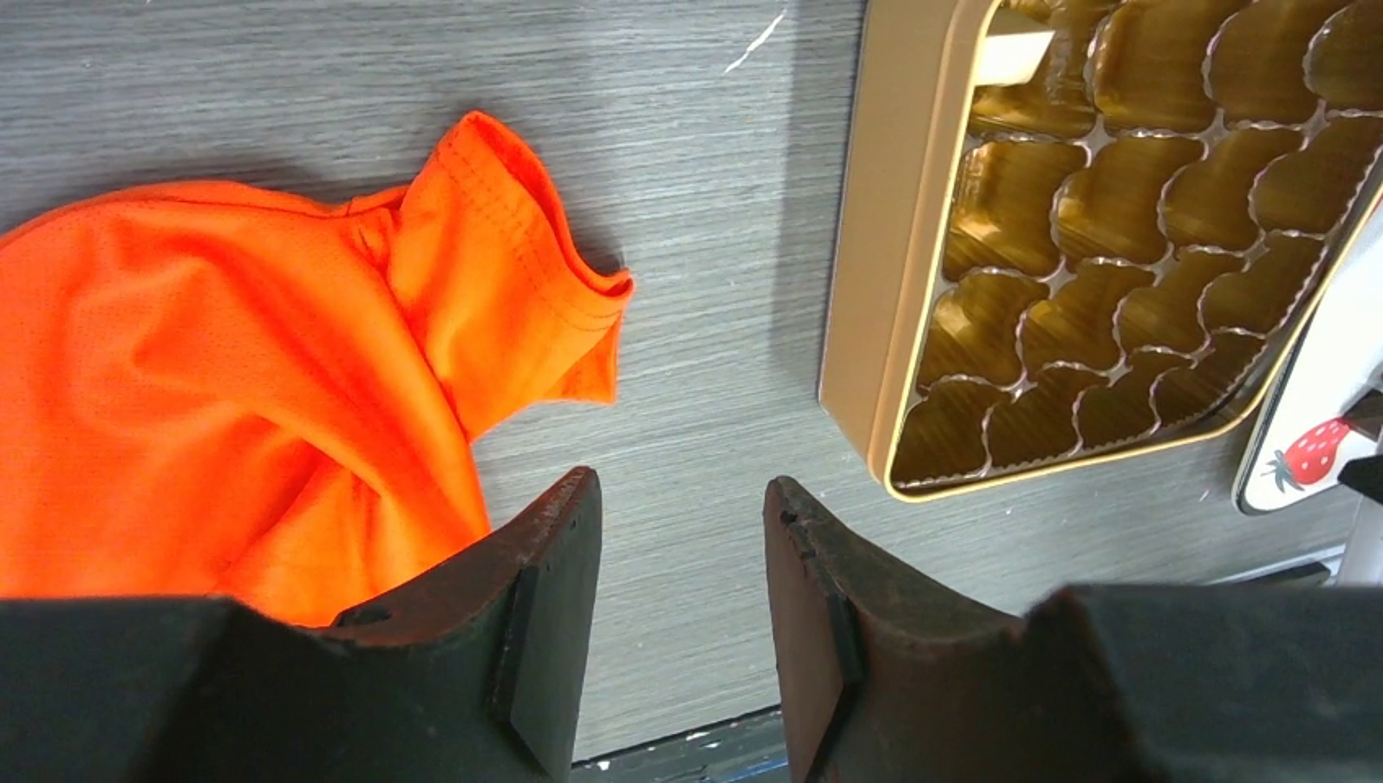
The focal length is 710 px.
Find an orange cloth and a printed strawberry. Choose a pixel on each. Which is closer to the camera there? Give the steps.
Orange cloth: at (271, 349), depth ~ 19.7 cm
Printed strawberry: at (1303, 465), depth ~ 44.9 cm
Compare the depths: 19.7 < 44.9
Answer: orange cloth
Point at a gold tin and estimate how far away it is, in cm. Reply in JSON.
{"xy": [1101, 211], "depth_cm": 25.4}
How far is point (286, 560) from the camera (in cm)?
21.4
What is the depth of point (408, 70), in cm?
19.2
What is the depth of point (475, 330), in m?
0.220
